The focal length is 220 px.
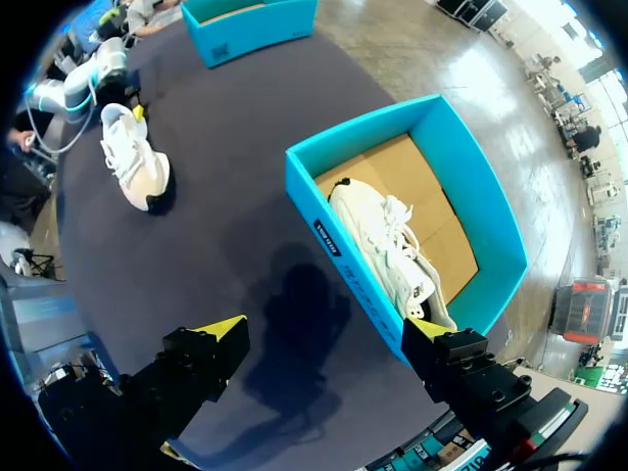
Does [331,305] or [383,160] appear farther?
[383,160]

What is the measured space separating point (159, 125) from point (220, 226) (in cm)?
30.1

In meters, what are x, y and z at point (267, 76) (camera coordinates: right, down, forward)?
(-0.113, -0.362, 0.383)

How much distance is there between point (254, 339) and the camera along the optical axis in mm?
327

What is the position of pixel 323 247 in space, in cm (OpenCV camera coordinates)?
(1.5, 2.0, 35.4)

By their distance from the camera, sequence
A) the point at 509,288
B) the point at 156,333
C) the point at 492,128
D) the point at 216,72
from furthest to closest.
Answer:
the point at 492,128
the point at 216,72
the point at 156,333
the point at 509,288

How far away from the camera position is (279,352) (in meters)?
0.330

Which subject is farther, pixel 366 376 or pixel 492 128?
pixel 492 128

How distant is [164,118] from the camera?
347mm

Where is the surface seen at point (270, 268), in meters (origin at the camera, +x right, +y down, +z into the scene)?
(-0.072, 0.053, 0.344)

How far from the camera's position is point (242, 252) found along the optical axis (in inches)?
13.44

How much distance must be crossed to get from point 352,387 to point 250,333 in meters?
0.221

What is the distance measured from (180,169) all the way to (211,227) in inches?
5.54

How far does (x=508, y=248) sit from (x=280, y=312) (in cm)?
44.6

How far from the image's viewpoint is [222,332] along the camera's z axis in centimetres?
7.8

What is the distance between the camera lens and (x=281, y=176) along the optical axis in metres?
0.362

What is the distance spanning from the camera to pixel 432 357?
0.235 ft

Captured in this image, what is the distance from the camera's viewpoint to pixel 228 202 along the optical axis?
0.347 metres

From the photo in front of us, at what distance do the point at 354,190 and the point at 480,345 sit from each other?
0.883 feet

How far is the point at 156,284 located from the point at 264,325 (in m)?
0.221

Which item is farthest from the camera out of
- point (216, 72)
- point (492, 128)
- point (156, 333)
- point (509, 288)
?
point (492, 128)

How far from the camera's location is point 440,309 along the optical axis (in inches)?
10.97
